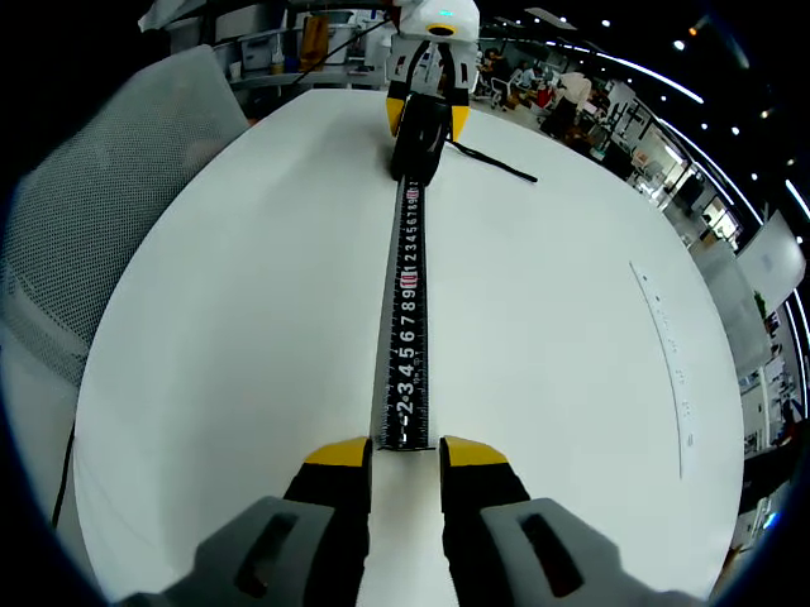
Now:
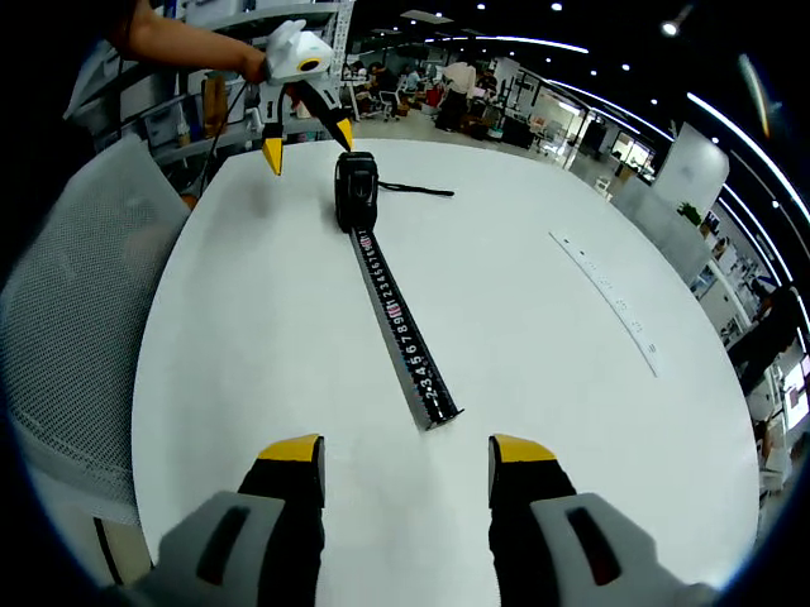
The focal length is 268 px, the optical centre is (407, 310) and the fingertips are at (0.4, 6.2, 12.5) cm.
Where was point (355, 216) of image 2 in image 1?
[410, 163]
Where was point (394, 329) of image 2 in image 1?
[397, 303]
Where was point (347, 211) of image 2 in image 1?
[402, 155]
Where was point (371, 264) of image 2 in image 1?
[407, 219]
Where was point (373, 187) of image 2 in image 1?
[440, 137]
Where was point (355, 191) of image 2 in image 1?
[416, 134]
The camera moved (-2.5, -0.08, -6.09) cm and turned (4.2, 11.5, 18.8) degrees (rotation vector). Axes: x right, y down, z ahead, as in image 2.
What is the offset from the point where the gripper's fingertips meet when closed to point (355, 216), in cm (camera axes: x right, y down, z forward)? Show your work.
Match in image 1: (410, 163)
Lens distortion: significant, but it mostly cancels in the depth
Corrected for the turn = (410, 163) rotated by (-4.2, -11.5, -18.8) degrees = (313, 198)
Parallax in x = 313 − 355 = -42 px
Pixels from centre = 313 − 407 = -94 px
Depth = (focal length × move right − pixels from centre × move ahead) ÷ parallax = (268 × (-2.5) − (-94) × (-6.09)) ÷ (-42) = (-670 − 572.46) ÷ (-42) = -1242.46 ÷ (-42) = 29.6 cm
Right of the camera ≈ -6.1 cm
Down from the camera ≈ -10.9 cm
From the fingertips = (right, down, depth) − fingertips = (-6.1, -10.9, 29.6) − (0.4, 6.2, 12.5) = (-6.5, -17.1, 17.1) cm
Between the fingers? no
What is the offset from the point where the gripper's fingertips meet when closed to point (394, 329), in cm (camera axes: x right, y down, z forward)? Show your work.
Match in image 1: (397, 303)
Lens distortion: small
Corrected for the turn = (397, 303) rotated by (-4.2, -11.5, -18.8) degrees = (344, 335)
Parallax in x = 344 − 394 = -50 px
Pixels from centre = 344 − 407 = -63 px
Depth = (focal length × move right − pixels from centre × move ahead) ÷ parallax = (268 × (-2.5) − (-63) × (-6.09)) ÷ (-50) = (-670 − 383.67) ÷ (-50) = -1053.67 ÷ (-50) = 21.1 cm
Right of the camera = (x − centre x) × depth ÷ focal length = (394 − 407) × 21.1 ÷ 268 = -1.0 cm
Down from the camera = (y − centre y) × depth ÷ focal length = (329 − 310) × 21.1 ÷ 268 = 1.5 cm
From the fingertips = (right, down, depth) − fingertips = (-1.0, 1.5, 21.1) − (0.4, 6.2, 12.5) = (-1.4, -4.7, 8.6) cm
Between the fingers? no
